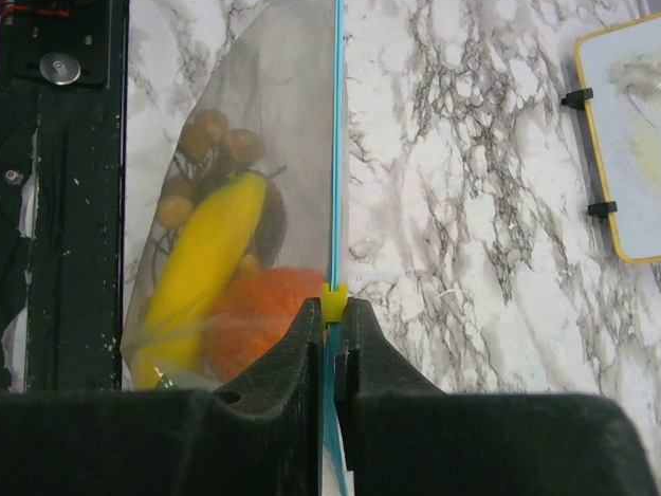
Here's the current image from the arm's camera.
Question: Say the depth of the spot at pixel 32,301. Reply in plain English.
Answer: From the lens, the spot at pixel 32,301 is about 0.356 m away.

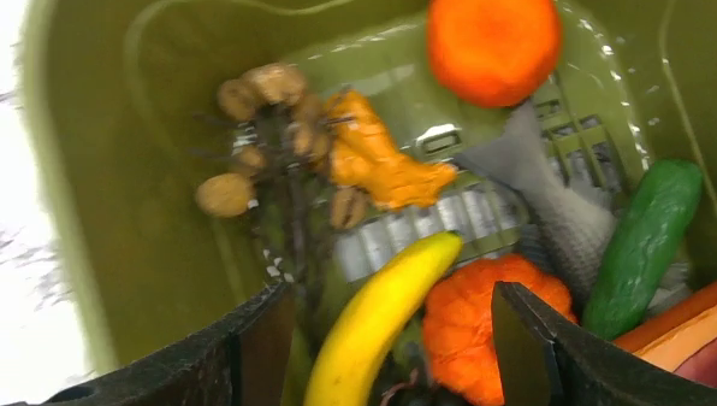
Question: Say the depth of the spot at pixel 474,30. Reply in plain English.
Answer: From the lens, the spot at pixel 474,30 is about 0.257 m away.

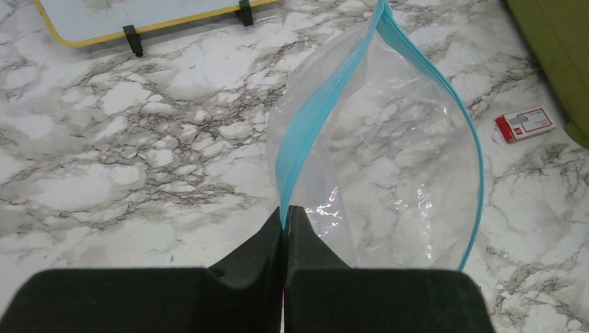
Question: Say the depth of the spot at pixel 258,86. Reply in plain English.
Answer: From the lens, the spot at pixel 258,86 is about 0.416 m away.

